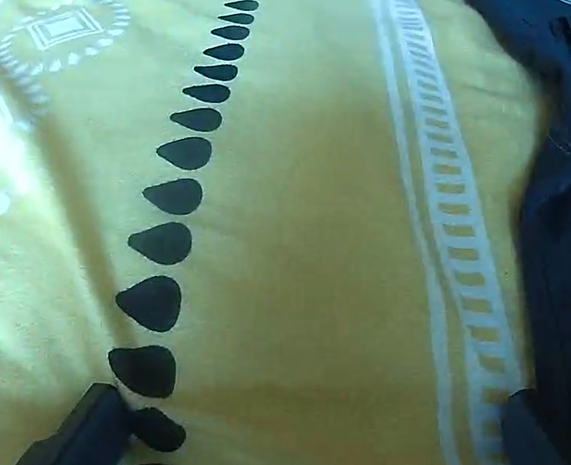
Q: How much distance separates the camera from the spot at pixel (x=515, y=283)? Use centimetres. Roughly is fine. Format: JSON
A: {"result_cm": 12}
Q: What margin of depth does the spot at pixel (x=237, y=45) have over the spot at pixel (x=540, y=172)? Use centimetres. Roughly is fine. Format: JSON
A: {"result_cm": 5}
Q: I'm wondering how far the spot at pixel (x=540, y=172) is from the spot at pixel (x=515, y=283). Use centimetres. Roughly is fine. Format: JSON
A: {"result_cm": 5}
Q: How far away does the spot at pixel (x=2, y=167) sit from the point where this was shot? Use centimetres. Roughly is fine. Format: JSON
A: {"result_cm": 14}
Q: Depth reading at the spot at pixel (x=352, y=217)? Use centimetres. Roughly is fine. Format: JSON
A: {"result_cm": 14}
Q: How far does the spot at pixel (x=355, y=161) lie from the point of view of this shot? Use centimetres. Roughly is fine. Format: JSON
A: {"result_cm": 15}
